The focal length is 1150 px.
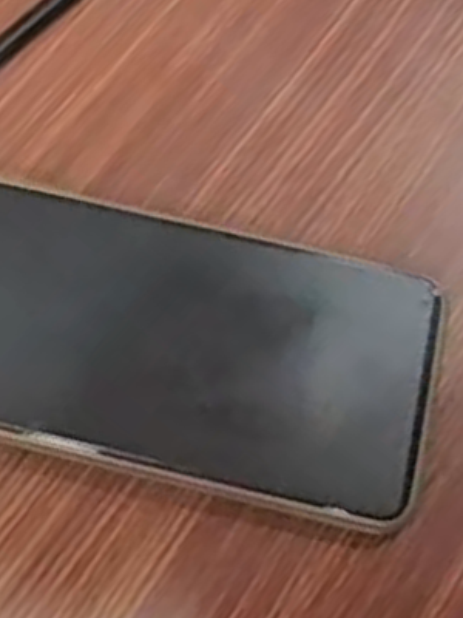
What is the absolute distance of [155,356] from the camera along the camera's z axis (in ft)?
1.110

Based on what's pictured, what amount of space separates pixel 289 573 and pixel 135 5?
0.188 m

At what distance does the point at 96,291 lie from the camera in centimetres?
34.3

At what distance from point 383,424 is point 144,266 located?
8.4 centimetres

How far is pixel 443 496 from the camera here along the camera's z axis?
340mm

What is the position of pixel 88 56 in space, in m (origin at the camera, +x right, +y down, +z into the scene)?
(-0.047, -0.083, 0.372)

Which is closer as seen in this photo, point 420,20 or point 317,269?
point 317,269

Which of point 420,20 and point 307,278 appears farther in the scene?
point 420,20

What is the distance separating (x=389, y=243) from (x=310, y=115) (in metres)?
0.050

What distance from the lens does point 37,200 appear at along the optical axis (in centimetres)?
34.8

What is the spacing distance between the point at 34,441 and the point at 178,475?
42mm

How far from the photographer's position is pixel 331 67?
38.0 cm

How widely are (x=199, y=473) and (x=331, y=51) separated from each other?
0.484 ft

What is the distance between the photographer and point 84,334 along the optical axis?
0.339m

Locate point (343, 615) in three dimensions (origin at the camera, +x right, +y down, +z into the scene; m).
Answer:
(0.031, 0.085, 0.330)

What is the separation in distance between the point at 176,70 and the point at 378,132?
6.9 centimetres

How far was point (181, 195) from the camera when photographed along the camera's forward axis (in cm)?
36.4

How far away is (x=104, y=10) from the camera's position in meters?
0.377

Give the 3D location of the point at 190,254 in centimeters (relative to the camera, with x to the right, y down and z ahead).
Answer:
(-1.2, -1.7, 34.7)

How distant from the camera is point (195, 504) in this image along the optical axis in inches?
13.21
